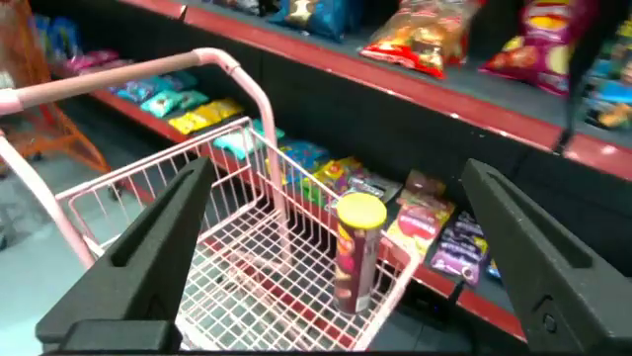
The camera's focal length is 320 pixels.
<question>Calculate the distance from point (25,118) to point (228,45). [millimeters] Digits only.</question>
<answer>1561</answer>
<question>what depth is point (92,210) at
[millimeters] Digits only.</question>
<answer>1454</answer>
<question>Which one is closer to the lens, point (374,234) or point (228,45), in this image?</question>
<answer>point (374,234)</answer>
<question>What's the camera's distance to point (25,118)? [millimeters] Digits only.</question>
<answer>1844</answer>
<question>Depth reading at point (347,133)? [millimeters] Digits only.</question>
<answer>1046</answer>
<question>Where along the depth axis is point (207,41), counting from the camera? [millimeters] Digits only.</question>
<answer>1192</answer>
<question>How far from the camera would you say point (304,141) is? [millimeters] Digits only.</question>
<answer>1089</answer>
